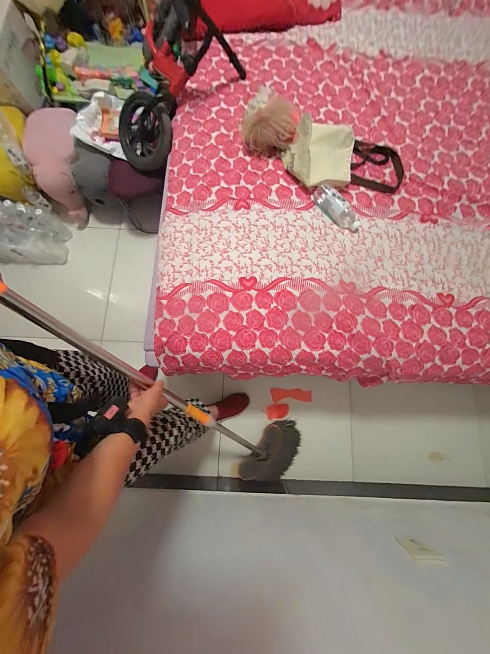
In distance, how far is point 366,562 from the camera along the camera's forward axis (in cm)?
62.2

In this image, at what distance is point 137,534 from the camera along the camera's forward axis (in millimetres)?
737

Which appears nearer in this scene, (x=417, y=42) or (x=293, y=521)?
(x=293, y=521)

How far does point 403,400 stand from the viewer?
4.096ft

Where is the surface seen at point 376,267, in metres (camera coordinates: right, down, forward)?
(0.423, -0.193, 0.755)

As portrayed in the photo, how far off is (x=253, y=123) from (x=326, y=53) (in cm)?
58.2

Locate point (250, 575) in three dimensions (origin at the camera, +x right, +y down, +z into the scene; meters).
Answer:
(0.016, 0.604, 0.592)

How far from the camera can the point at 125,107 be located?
1016 mm

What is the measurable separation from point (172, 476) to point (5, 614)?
39.13 inches

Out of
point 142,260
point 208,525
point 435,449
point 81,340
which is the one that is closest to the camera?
point 81,340

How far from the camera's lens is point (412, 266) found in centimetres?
75.0

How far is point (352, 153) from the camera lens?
829mm

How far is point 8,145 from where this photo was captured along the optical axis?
104.3 centimetres

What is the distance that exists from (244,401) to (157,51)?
5.045 feet

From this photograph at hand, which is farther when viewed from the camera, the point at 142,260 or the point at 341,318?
the point at 142,260

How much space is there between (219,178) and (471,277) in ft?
2.915

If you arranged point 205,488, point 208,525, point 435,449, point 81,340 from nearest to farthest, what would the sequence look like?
point 81,340 < point 208,525 < point 205,488 < point 435,449

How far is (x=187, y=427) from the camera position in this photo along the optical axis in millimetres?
729

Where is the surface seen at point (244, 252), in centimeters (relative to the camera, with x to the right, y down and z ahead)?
(0.2, -24.1, 76.0)

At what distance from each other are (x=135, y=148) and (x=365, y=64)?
1015 mm

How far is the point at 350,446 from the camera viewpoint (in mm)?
1119

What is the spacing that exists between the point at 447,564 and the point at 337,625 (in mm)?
379

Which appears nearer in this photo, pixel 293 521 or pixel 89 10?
pixel 293 521
